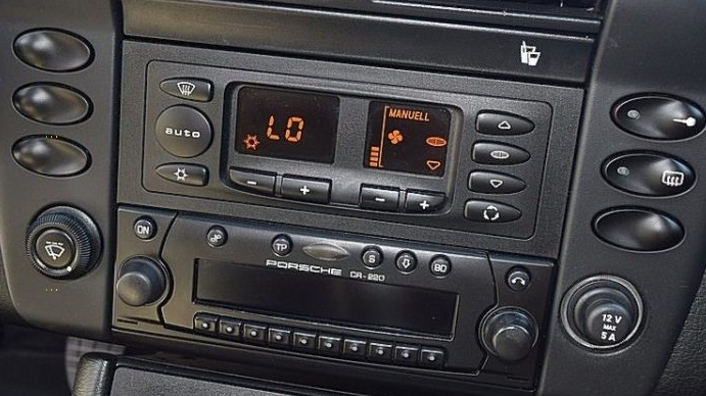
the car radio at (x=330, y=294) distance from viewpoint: 597 millimetres
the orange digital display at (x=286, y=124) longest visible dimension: 44 millimetres
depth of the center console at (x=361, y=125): 575 millimetres
